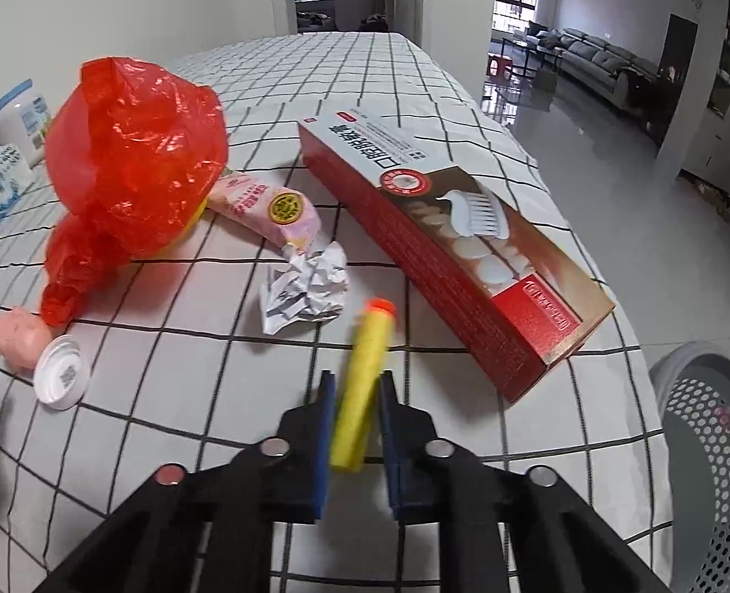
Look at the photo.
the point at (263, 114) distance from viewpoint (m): 0.30
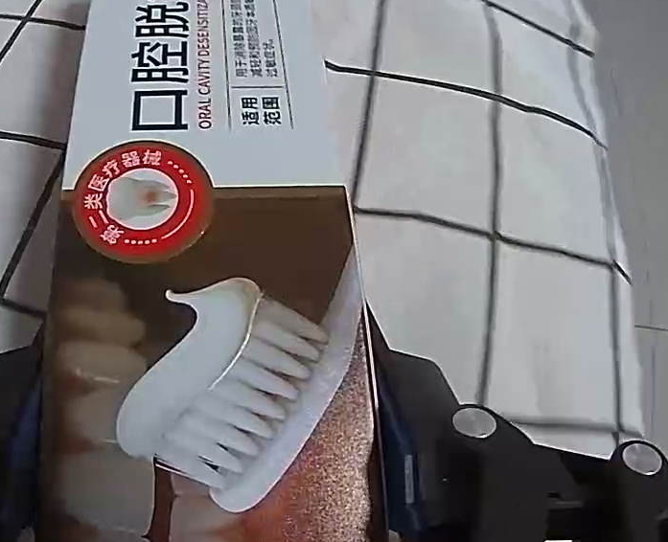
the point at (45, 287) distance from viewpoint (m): 0.13
